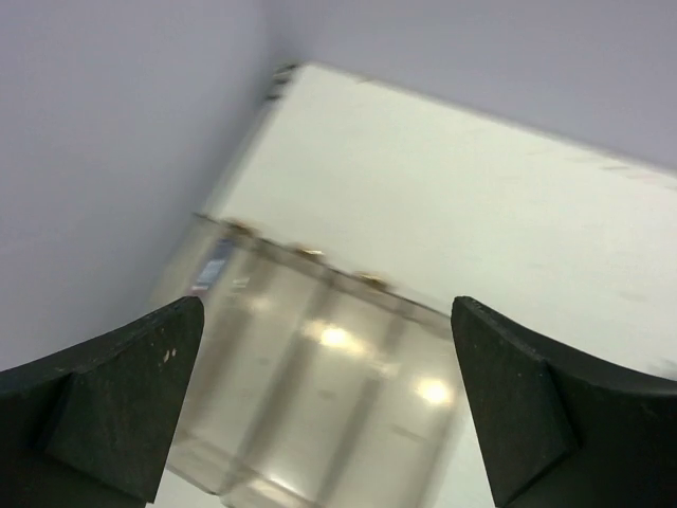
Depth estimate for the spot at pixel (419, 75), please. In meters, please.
0.479 meters from the camera.

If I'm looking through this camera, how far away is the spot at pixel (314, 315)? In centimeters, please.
Depth: 46.0 centimeters.

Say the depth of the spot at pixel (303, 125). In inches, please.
About 21.7 inches.

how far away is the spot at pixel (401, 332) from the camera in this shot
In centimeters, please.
45.1 centimeters from the camera.

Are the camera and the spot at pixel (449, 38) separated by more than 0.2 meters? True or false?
True

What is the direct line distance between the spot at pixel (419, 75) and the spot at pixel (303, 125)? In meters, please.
That's roughly 0.163 meters.

